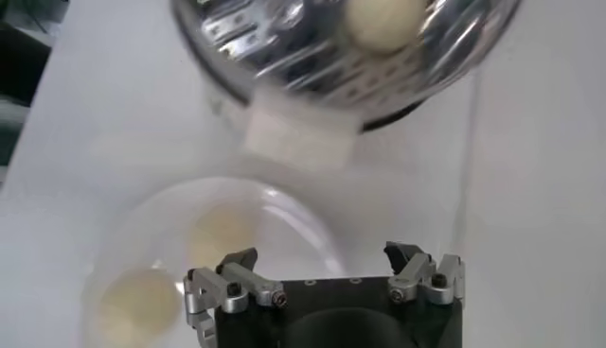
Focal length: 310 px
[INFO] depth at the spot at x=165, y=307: 382 mm
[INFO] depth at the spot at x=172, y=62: 423 mm
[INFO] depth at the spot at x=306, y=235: 429 mm
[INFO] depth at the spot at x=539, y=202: 533 mm
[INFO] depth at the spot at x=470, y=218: 497 mm
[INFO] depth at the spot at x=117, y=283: 372 mm
